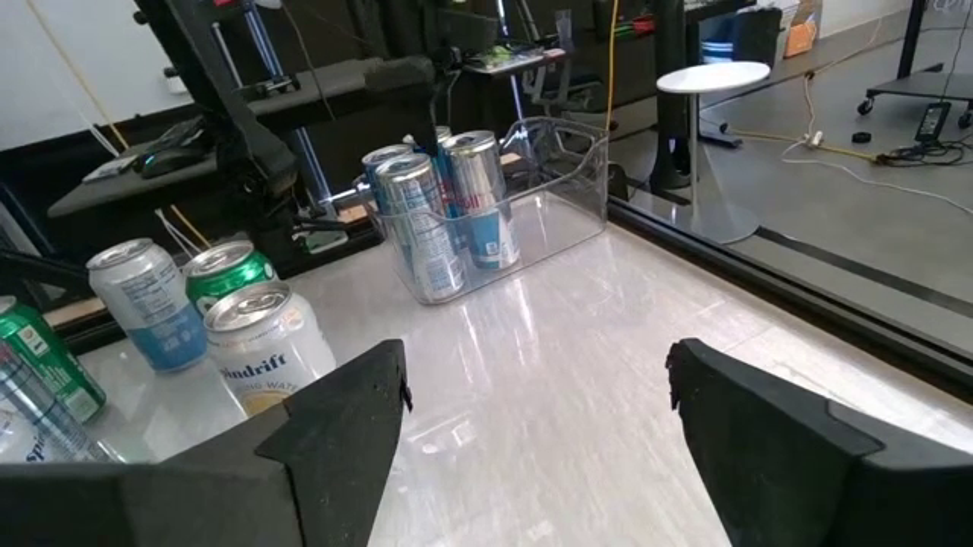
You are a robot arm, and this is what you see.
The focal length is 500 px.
* **move to the silver can near (472, 146) in tool frame:** Left: 3.5 cm, up: 0.6 cm and forward: 38.4 cm.
* **the green can near (228, 266) observed depth:** 37.2 cm.
* **the green can near (228, 266) horizontal side vs hand:** Left.
